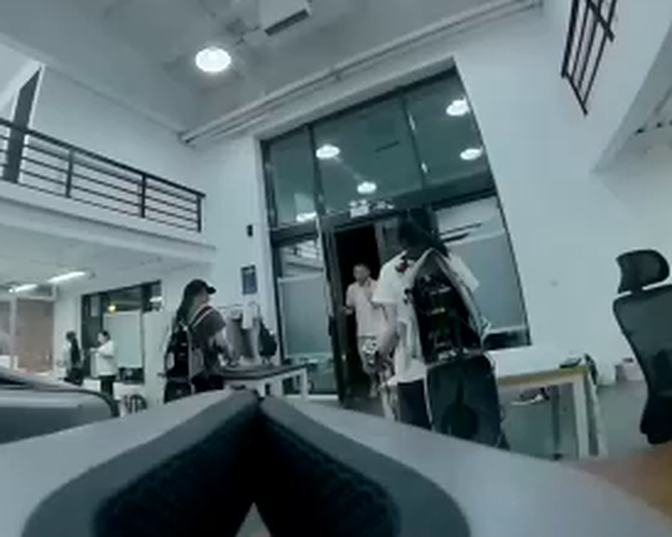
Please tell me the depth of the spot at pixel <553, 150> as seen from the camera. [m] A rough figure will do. Roughly 3.8 metres
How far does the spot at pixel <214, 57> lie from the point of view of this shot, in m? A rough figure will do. Roughly 3.9 metres
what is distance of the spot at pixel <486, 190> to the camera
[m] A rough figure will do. Roughly 4.3 metres
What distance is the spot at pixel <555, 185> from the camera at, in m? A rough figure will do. Roughly 3.8 metres
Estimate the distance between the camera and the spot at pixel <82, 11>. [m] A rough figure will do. Roughly 3.3 metres
